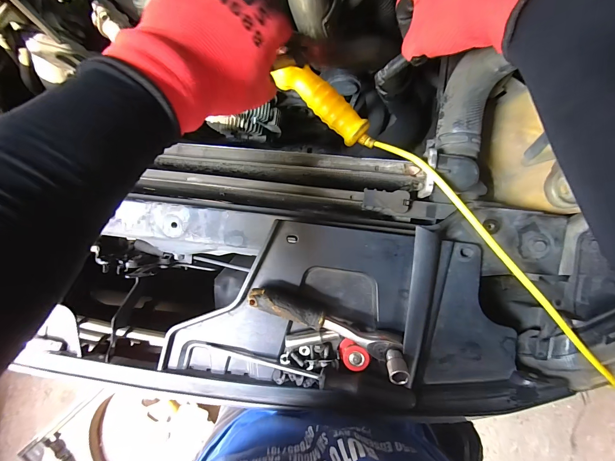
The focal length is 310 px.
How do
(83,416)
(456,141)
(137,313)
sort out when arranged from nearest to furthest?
(456,141) → (137,313) → (83,416)

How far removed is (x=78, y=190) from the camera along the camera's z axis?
165 millimetres

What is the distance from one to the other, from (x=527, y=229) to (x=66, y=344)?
57.9 centimetres

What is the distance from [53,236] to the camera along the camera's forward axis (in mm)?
157

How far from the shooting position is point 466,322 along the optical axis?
0.341 meters

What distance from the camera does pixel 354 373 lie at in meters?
0.337

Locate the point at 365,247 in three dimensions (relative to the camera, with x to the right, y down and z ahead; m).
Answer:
(0.066, 0.019, 0.344)

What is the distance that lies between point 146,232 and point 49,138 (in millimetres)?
239

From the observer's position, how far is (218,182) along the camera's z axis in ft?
1.194

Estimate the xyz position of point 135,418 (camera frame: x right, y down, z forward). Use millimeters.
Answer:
(-727, 799, 1293)

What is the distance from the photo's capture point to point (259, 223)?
0.364 meters

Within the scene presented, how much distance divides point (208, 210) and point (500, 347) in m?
0.372

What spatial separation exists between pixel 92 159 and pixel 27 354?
36.6 cm

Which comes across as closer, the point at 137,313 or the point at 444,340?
the point at 444,340

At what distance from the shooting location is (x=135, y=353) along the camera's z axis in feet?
1.844

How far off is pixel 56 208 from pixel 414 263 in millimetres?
293

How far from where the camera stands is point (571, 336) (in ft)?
0.965

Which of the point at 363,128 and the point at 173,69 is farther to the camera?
the point at 363,128

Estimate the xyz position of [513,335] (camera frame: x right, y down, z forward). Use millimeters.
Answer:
(228, 116, 336)

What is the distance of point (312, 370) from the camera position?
362mm

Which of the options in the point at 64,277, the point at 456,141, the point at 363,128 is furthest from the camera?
the point at 363,128

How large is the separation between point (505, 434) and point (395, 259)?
1345mm

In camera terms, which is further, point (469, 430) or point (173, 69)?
point (469, 430)
